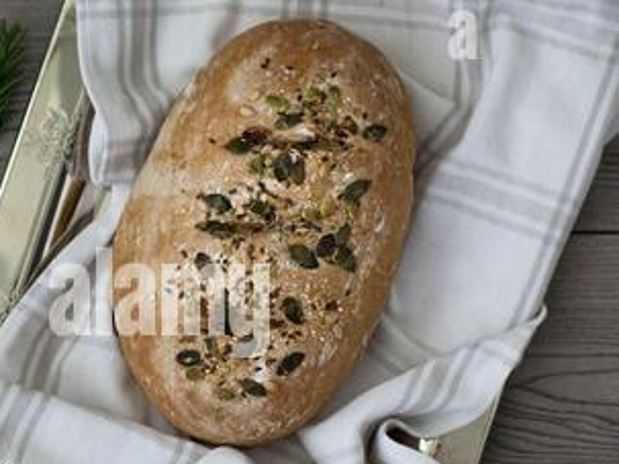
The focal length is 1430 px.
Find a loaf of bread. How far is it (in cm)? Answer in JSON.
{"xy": [278, 213], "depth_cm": 77.1}
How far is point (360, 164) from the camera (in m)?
0.778
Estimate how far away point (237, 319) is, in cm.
77.1
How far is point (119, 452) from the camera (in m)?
0.810
